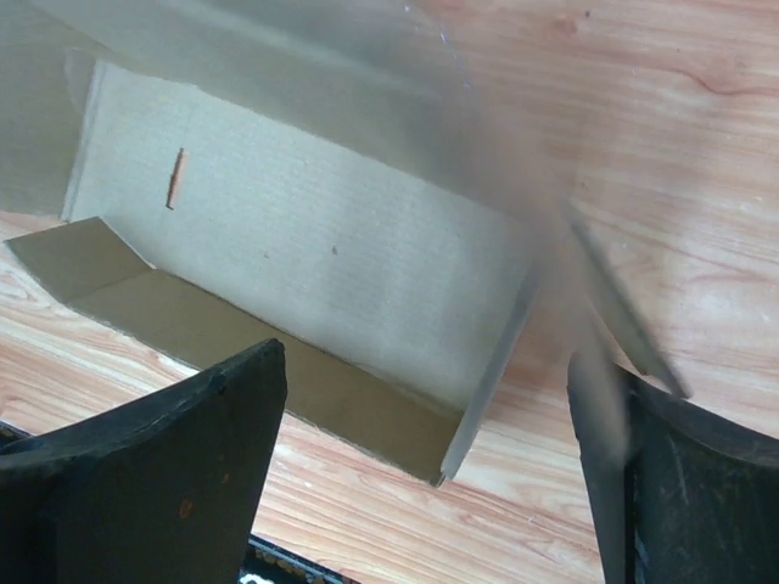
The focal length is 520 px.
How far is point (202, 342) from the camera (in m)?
0.224
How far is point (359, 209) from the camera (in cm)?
22.4
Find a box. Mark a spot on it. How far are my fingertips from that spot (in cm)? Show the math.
Where the fingertips would meet: at (425, 352), depth ≈ 14.9 cm
Box: at (313, 248), depth ≈ 23.2 cm
Ahead = object depth - fingertip depth = 23.2 - 14.9 = 8.3 cm
Right of the fingertips ≈ -5.3 cm
Down from the fingertips ≈ -3.6 cm
Straight-line distance = sqrt(ahead^2 + right^2 + down^2) = sqrt(8.3^2 + (-5.3)^2 + (-3.6)^2) = 10.5 cm
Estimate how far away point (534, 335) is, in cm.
21.2
